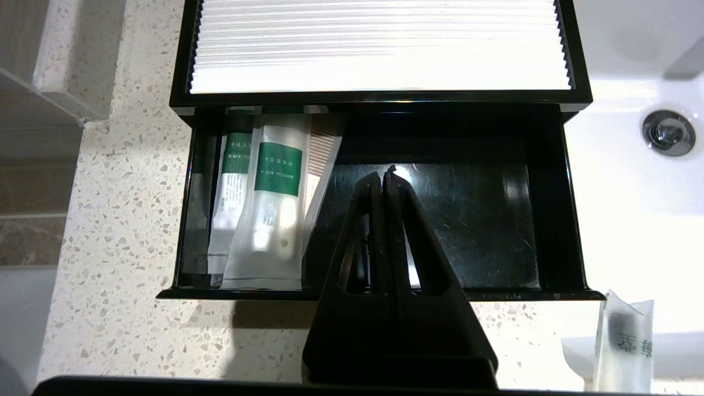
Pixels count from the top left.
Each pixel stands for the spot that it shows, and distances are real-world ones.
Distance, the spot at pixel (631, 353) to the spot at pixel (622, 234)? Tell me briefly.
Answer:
Around 20.7 centimeters, point to point.
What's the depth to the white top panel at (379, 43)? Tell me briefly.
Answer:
18.8 centimeters or so.
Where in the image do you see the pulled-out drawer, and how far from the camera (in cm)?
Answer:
(528, 220), 22.5 centimeters
